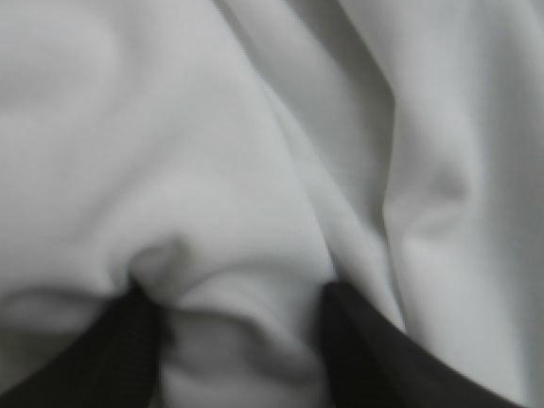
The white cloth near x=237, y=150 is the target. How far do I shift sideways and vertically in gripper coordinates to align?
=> 0.1cm to the left; 4.3cm up
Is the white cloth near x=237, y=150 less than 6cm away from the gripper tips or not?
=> Yep
